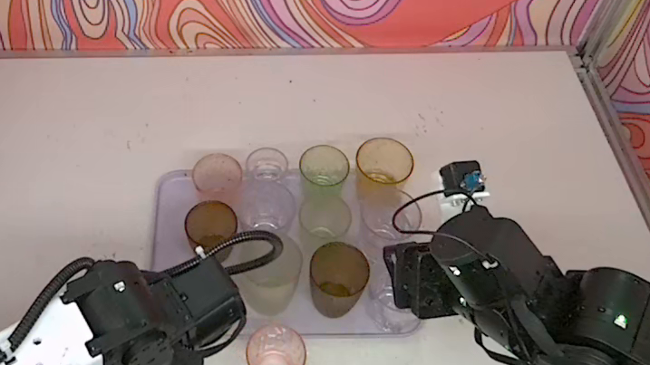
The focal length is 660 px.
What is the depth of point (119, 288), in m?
0.523
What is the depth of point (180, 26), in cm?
122.6
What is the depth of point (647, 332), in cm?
46.9
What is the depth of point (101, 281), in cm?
52.7
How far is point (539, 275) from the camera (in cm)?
51.4
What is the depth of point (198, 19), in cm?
121.8
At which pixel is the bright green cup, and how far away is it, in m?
(324, 168), 1.031 m
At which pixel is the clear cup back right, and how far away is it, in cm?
(381, 202), 99.2 cm
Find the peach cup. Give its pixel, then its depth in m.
(218, 176), 0.992 m
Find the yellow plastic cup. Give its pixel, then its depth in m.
(383, 167), 1.024 m
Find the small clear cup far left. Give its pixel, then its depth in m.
(266, 168), 1.046 m
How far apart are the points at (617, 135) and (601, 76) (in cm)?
13.8
